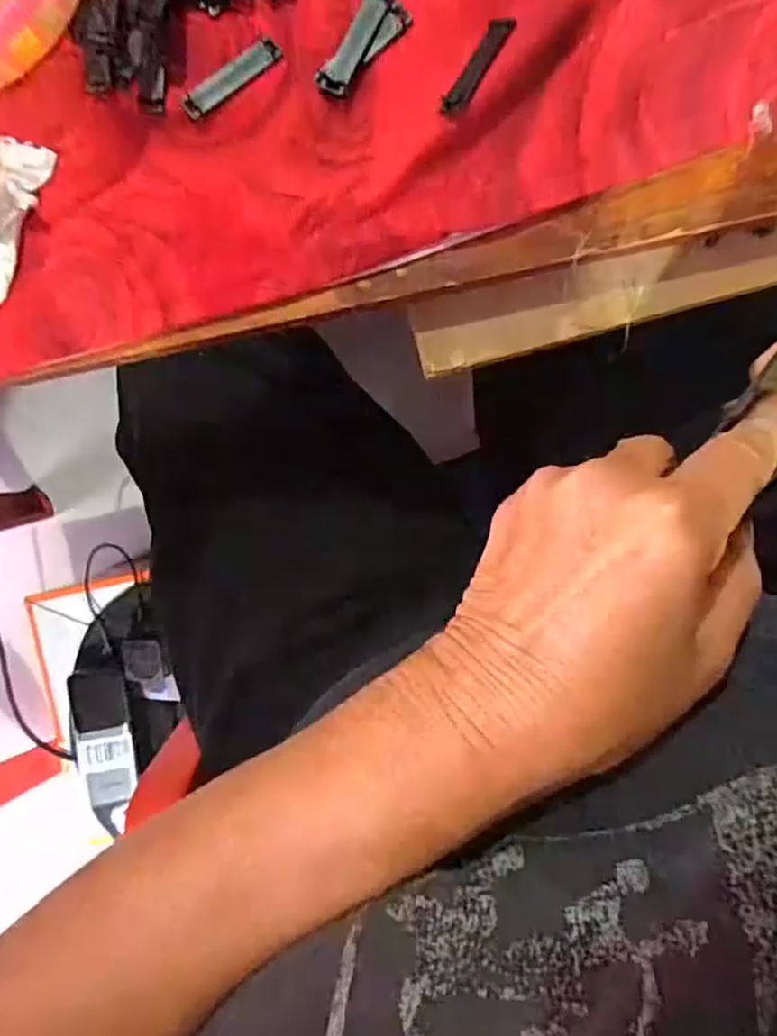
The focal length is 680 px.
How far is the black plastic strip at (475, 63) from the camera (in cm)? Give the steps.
Edge pixels: (508, 17), (446, 116)
True size ≈ 4.6 cm
Apparent size = √((508 − 446)² + (116 − 17)²) = 117 px
Depth = focal length × true size / apparent size = 680 × 4.6 / 117 = 26.7 cm
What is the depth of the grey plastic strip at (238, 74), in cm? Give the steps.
Edge pixels: (185, 113), (278, 45)
True size ≈ 4.7 cm
Apparent size = √((278 − 185)² + (113 − 45)²) = 115 px
Depth = focal length × true size / apparent size = 680 × 4.7 / 115 = 27.8 cm
